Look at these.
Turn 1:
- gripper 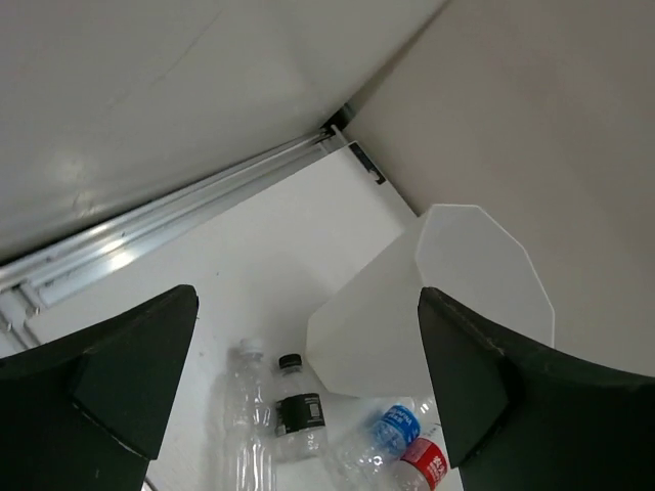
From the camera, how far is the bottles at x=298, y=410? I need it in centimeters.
50.8 cm

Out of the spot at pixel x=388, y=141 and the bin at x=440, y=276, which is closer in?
the bin at x=440, y=276

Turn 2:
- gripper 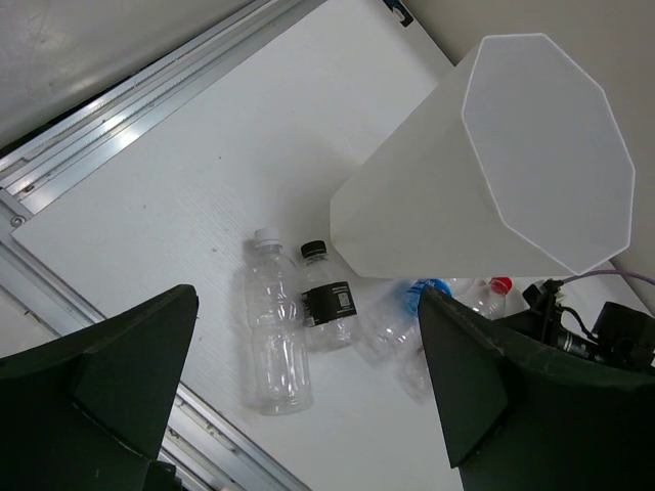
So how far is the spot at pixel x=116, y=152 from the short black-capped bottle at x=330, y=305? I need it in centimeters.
30.4 cm

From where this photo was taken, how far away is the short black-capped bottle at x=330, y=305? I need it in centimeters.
46.8 cm

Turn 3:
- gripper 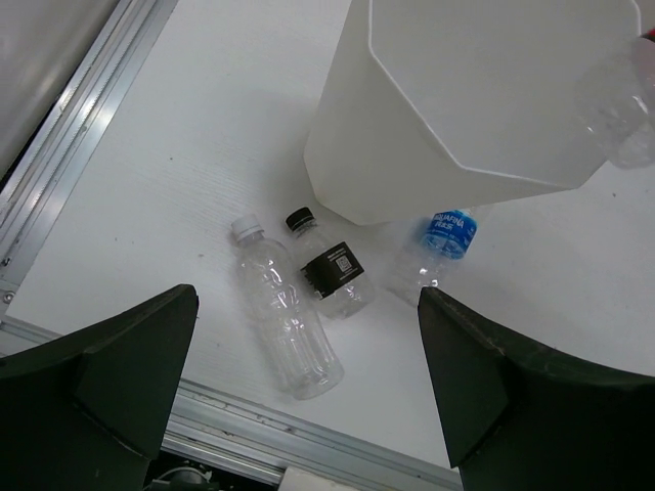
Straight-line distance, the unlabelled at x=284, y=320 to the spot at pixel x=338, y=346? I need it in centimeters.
9.5 cm

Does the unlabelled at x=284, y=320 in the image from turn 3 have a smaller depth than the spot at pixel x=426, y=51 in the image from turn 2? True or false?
true

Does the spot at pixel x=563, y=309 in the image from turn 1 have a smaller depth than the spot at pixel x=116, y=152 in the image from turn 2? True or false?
false

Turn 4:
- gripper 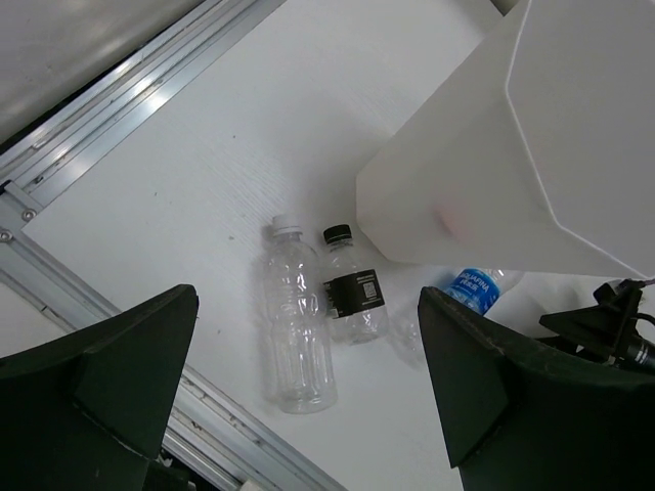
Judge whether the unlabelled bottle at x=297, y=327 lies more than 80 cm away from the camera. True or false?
false

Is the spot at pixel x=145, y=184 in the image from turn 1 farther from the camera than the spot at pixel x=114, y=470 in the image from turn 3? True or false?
true

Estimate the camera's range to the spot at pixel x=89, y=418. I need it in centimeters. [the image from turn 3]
8.4 cm

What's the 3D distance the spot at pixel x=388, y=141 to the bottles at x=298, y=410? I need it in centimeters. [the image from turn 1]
58.6 cm

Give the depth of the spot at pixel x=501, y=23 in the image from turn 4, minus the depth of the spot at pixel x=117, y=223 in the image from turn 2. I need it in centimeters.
-17.1 cm

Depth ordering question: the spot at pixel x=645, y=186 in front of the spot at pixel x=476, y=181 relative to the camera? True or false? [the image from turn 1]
true

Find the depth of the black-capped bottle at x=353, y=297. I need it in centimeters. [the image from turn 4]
43.5 cm

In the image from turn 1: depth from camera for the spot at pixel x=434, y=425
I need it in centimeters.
67.8 cm

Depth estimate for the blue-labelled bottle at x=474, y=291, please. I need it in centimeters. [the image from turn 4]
49.8 cm

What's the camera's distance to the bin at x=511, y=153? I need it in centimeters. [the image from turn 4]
24.3 cm

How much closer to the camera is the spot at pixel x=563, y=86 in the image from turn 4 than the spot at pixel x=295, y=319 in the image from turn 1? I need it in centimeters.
27.6 cm

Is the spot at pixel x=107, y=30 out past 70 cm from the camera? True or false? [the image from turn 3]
false

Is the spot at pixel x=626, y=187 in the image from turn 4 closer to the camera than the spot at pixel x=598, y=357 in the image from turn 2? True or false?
true

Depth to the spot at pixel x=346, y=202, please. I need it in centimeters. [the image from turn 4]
50.7 cm

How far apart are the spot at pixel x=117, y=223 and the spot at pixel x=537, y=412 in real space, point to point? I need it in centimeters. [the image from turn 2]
46.1 cm

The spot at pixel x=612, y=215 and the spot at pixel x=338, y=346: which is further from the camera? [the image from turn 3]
the spot at pixel x=612, y=215

